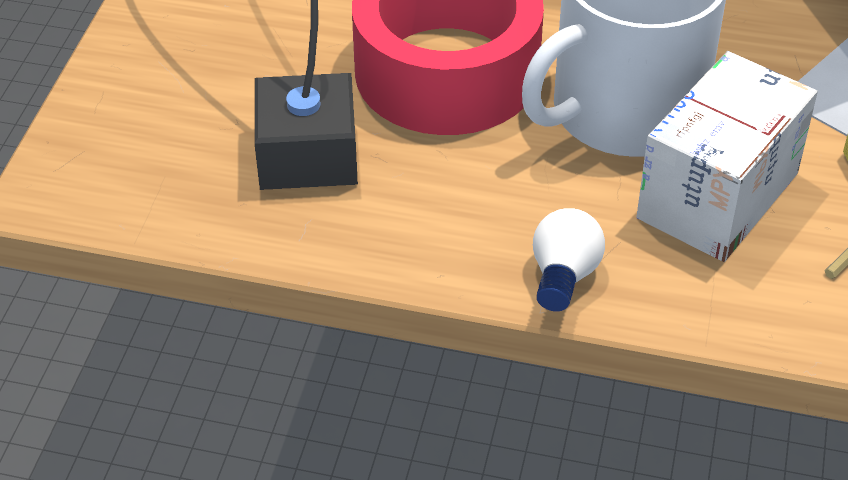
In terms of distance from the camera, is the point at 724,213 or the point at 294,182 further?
the point at 294,182

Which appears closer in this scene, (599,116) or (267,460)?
(599,116)

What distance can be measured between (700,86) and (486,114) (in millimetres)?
122

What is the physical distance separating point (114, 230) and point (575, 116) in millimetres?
253

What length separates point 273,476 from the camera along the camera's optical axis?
170.6 cm

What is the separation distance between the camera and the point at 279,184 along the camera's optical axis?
83.5cm

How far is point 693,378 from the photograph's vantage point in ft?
2.535

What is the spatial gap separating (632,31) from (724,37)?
0.487 feet

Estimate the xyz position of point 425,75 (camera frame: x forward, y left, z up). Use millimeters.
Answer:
(837, -1, 87)

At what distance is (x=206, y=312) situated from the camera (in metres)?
1.862

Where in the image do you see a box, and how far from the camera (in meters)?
(724,154), 0.770 meters

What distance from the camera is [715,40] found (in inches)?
32.44

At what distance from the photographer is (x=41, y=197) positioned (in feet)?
2.747

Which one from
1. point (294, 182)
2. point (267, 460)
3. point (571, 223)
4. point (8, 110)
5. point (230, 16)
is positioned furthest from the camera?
point (8, 110)

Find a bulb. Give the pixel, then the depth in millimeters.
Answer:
(565, 254), 769 millimeters

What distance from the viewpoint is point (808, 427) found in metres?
1.746

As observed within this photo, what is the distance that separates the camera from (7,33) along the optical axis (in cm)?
220.6

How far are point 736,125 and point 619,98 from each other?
0.231 ft

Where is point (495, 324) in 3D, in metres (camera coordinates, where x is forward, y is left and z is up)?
(0.779, -0.035, -0.042)
